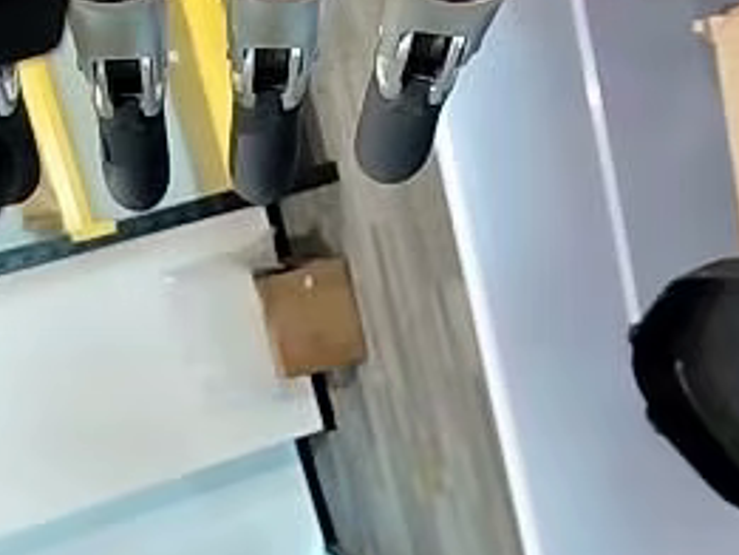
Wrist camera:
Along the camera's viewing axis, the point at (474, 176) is 20 inches out.
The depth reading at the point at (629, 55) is 20 inches.
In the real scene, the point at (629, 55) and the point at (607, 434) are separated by 8 inches, point to point.
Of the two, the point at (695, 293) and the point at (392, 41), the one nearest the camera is the point at (392, 41).
